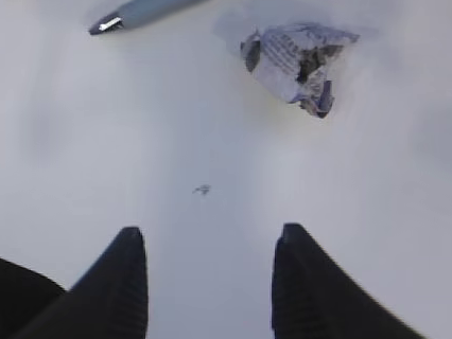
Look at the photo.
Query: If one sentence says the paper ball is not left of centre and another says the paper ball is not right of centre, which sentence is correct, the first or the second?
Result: the first
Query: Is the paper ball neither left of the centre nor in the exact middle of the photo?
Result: yes
